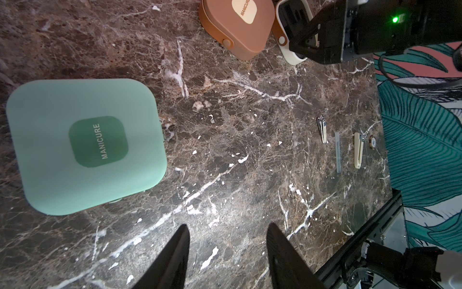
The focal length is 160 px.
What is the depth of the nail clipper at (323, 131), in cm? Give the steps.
Actual size ≈ 5.6 cm
Opposite edges: (319, 116), (326, 142)
Size in the image = sqrt((326 - 319)^2 + (142 - 116)^2) = 27 px
Depth = focal length * actual size / size in the image = 160 * 5.6 / 27 = 33.2 cm
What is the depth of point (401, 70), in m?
0.512
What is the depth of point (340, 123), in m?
0.398
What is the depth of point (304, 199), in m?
0.320
